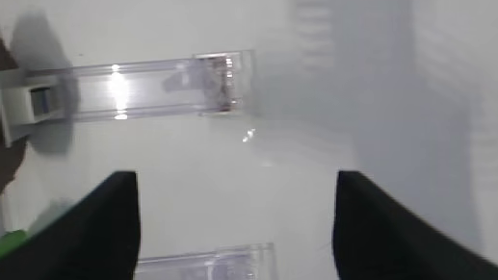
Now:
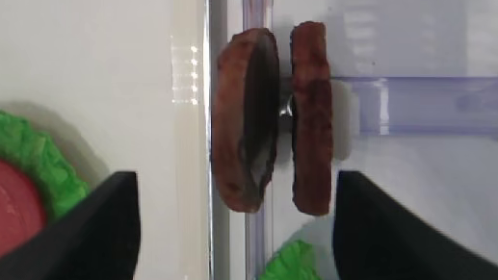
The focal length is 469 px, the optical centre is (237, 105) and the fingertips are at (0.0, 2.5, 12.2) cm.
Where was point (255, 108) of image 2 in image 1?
out of view
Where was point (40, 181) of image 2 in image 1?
out of view
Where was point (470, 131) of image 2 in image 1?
[175, 110]
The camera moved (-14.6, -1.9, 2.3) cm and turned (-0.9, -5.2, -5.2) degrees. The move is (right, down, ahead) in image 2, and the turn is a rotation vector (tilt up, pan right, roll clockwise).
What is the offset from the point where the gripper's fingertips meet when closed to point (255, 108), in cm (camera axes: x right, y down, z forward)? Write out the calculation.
Same point in image 1: out of view, so can't triangulate
Depth by eye ≈ 20.8 cm
Right of the camera = (x − centre x) × depth ÷ focal length = (255 − 237) × 20.8 ÷ 469 = 0.8 cm
Down from the camera = (y − centre y) × depth ÷ focal length = (108 − 105) × 20.8 ÷ 469 = 0.1 cm
From the fingertips = (right, down, depth) − fingertips = (0.8, 0.1, 20.8) − (0.0, 2.5, 12.2) = (0.8, -2.4, 8.6) cm
Between the fingers? no
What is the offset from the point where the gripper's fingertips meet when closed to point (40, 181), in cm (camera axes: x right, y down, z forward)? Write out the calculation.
Same point in image 1: out of view, so can't triangulate
Depth by eye ≈ 27.4 cm
Right of the camera = (x − centre x) × depth ÷ focal length = (40 − 237) × 27.4 ÷ 469 = -11.5 cm
Down from the camera = (y − centre y) × depth ÷ focal length = (181 − 105) × 27.4 ÷ 469 = 4.4 cm
From the fingertips = (right, down, depth) − fingertips = (-11.5, 4.4, 27.4) − (0.0, 2.5, 12.2) = (-11.5, 1.9, 15.2) cm
Between the fingers? no
